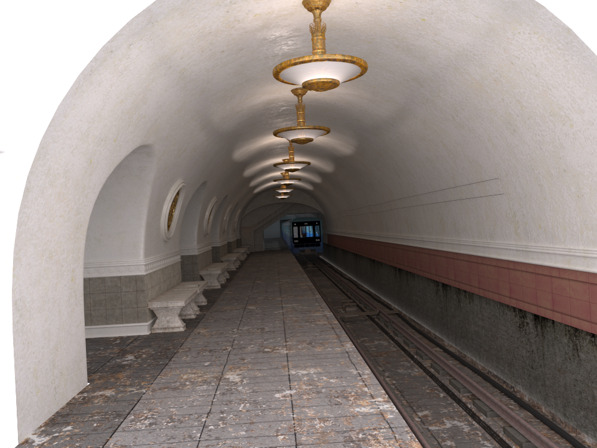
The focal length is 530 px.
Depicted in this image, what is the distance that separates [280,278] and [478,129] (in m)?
10.3

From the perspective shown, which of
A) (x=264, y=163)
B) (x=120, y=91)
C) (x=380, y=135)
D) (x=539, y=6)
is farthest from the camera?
(x=264, y=163)

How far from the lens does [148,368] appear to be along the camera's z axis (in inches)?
255

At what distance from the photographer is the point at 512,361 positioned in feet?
26.7

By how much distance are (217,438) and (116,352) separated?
376 cm

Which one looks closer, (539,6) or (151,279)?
(539,6)

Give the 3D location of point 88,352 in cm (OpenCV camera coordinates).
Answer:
(-298, 182, 749)

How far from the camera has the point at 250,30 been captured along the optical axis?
6012 mm

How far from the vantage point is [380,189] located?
15.1 meters

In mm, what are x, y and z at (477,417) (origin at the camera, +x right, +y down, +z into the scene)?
(2466, 2671, 7319)

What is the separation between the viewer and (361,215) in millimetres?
20153

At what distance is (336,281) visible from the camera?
2400 centimetres

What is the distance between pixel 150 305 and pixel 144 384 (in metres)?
3.02

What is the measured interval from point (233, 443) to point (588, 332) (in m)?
4.35

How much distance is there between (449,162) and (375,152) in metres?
3.67

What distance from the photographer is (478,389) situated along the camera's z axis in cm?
759

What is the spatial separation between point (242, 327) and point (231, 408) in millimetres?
3923

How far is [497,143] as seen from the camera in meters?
7.12

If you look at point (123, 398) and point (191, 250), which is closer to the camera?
point (123, 398)

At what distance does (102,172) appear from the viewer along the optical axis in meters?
5.96

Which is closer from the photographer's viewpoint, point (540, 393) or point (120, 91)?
point (120, 91)

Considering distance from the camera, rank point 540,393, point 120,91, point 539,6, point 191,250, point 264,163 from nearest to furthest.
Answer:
point 539,6 → point 120,91 → point 540,393 → point 191,250 → point 264,163

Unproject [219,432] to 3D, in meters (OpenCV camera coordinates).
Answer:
(-0.65, 1.70, 4.32)
